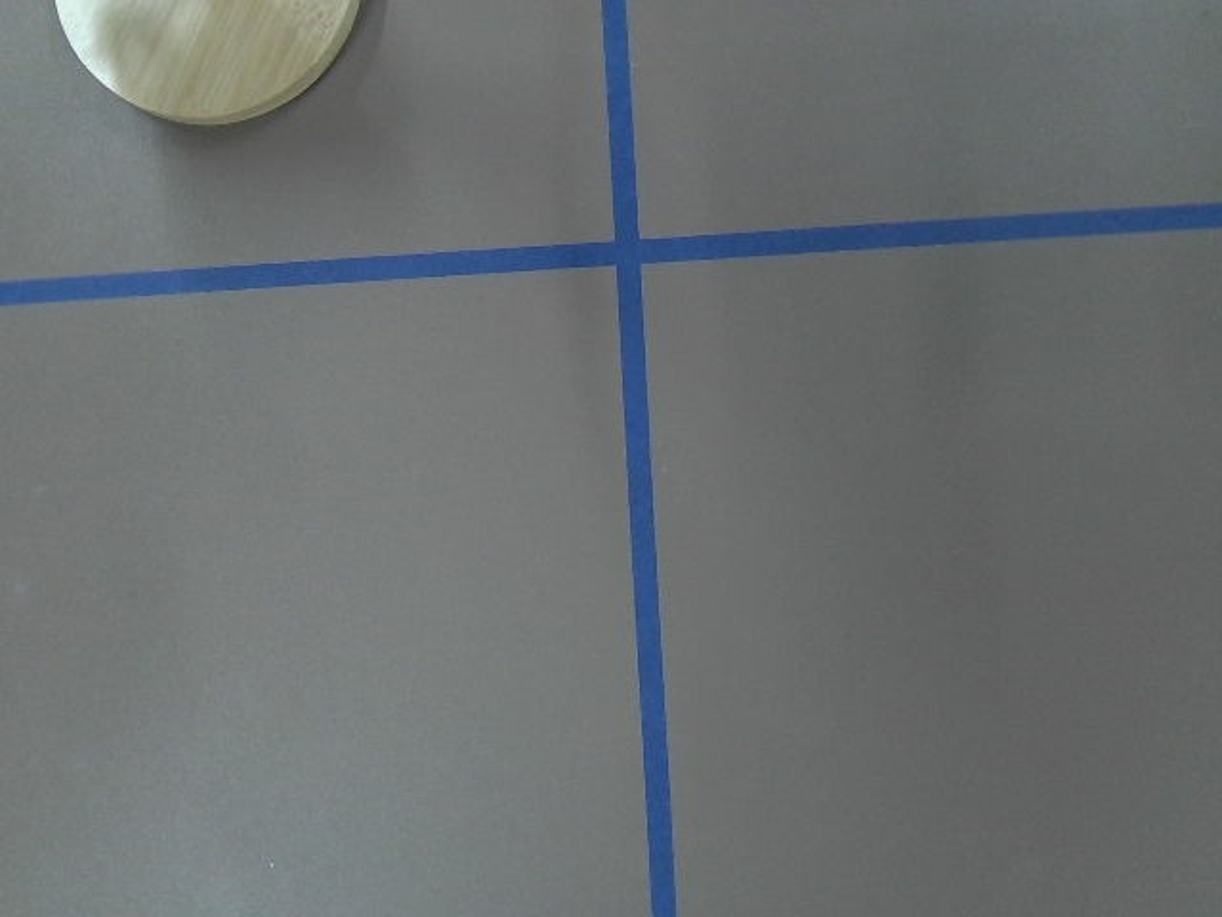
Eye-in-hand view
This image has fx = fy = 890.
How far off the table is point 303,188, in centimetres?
About 0.0 cm
